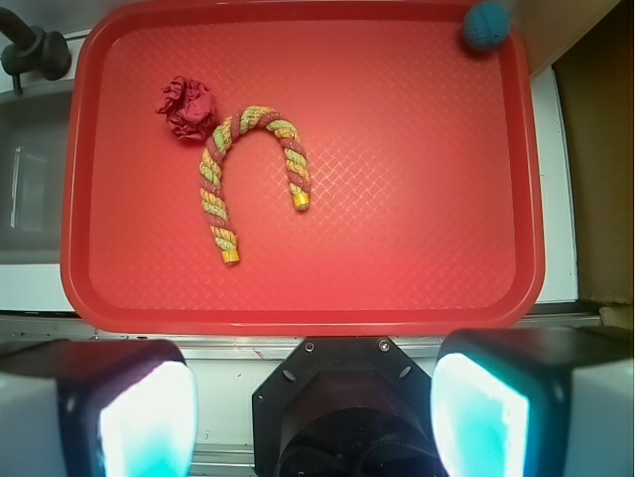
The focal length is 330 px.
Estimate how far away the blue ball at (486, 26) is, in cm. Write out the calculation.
True size ≈ 4.0 cm
Opposite edges: (462, 26), (510, 26)
Size in pixels = 510 - 462 = 48 px
Depth = focal length * true size / size in pixels = 330 * 4.0 / 48 = 27.5 cm
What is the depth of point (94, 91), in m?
0.293
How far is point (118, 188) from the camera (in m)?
0.288
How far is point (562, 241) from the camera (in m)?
0.277
